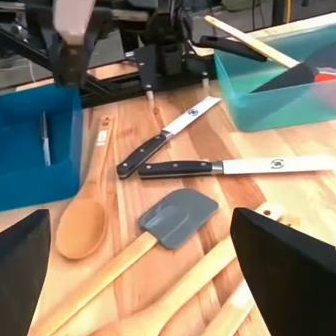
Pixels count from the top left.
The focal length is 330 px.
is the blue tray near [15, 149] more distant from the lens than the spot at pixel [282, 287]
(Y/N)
Y
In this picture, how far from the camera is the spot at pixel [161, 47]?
Approx. 604 millimetres
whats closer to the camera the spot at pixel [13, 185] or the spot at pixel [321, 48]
The spot at pixel [13, 185]
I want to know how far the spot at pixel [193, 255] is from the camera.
Approx. 354 millimetres
